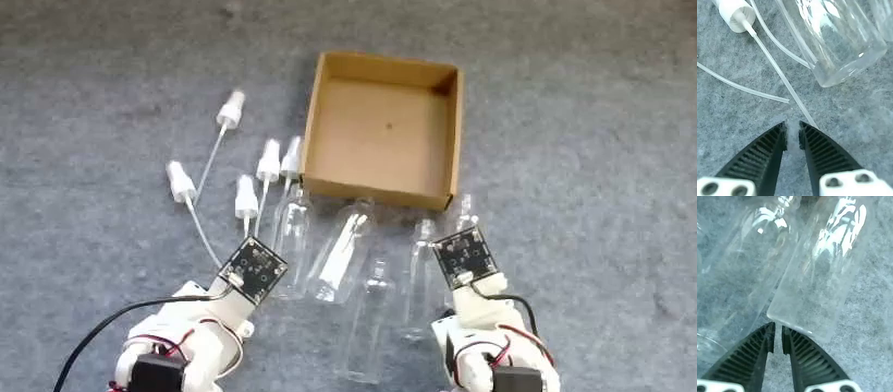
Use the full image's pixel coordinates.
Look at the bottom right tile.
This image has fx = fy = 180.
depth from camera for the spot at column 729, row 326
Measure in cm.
The camera is 12.4 cm from the spot at column 729, row 326.
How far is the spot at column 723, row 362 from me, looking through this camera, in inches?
It's 3.3 in away.
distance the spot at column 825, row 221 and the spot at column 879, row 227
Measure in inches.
~1.8 in
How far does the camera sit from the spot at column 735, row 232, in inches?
Close to 5.1 in.
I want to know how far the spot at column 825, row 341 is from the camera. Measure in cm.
About 13.7 cm.
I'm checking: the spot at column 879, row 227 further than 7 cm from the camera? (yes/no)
yes
